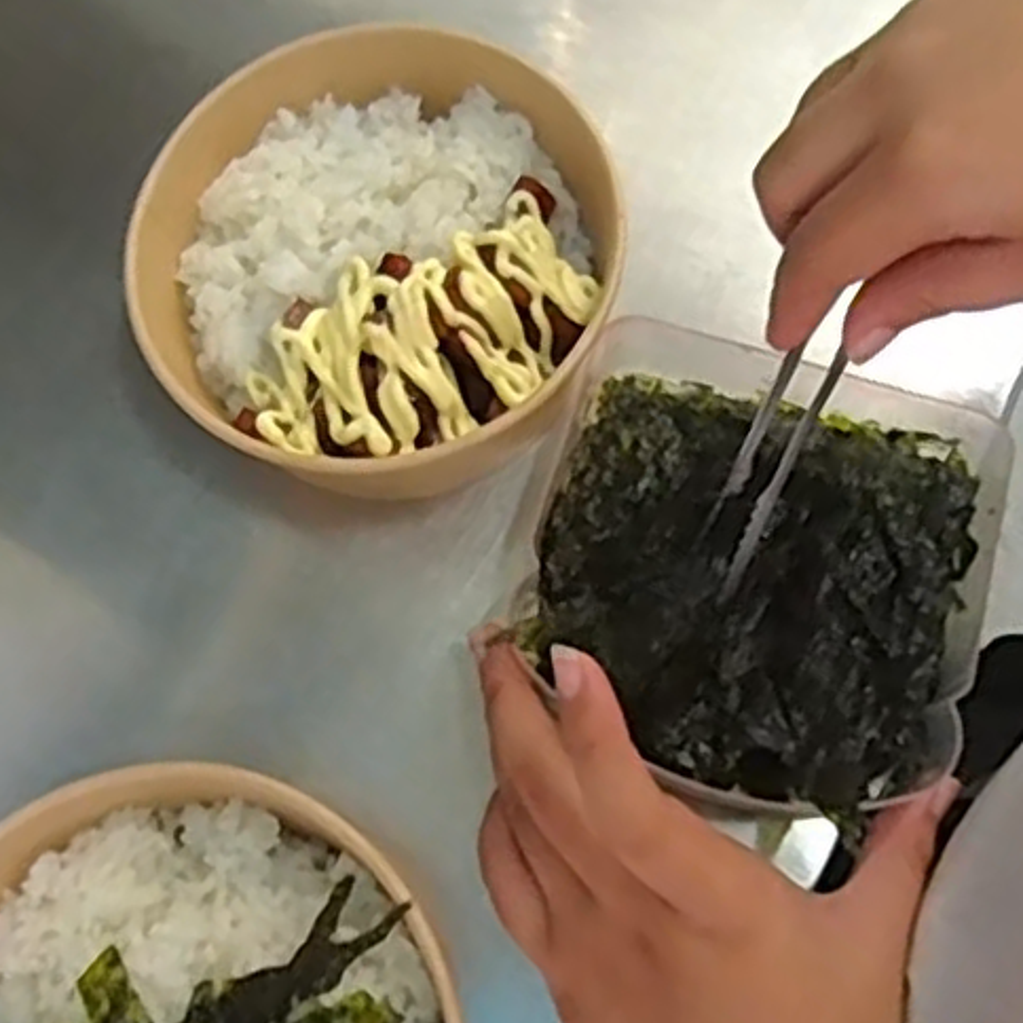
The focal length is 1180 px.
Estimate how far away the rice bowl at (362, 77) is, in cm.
36.0
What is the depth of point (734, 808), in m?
0.313
